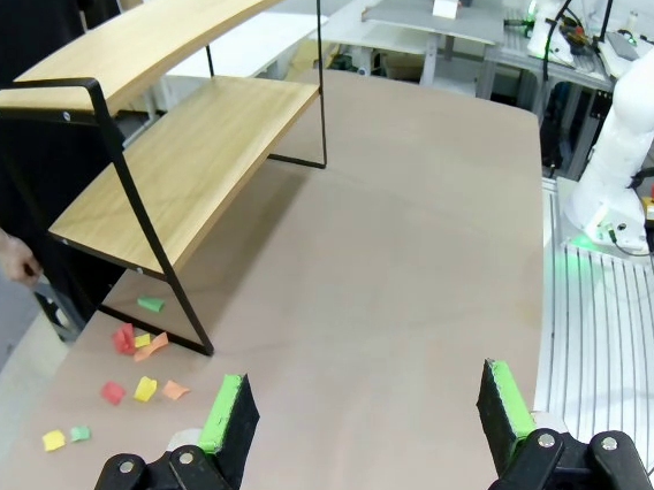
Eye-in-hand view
Which one is farther, camera-wise: the shelf seen at column 185, row 144 or the spot at pixel column 441, row 483?
A. the shelf seen at column 185, row 144
B. the spot at pixel column 441, row 483
Answer: A.
So how far away from us is the spot at pixel column 77, row 12 in this picture?
A. 108.7 centimeters
B. 57.6 centimeters
C. 205.2 centimeters
Answer: B.
The spot at pixel column 529, row 275 and the spot at pixel column 334, row 76: which of them is farther from the lens?
A. the spot at pixel column 334, row 76
B. the spot at pixel column 529, row 275
Answer: A.
Let me check the distance from the spot at pixel column 529, row 275 to the spot at pixel column 334, row 76.
A. 70.7 centimeters
B. 45.0 centimeters
Answer: A.
Estimate the distance between the camera and the spot at pixel column 257, row 460.
A. 40.6 centimeters
B. 9.3 centimeters
C. 19.4 centimeters
Answer: A.
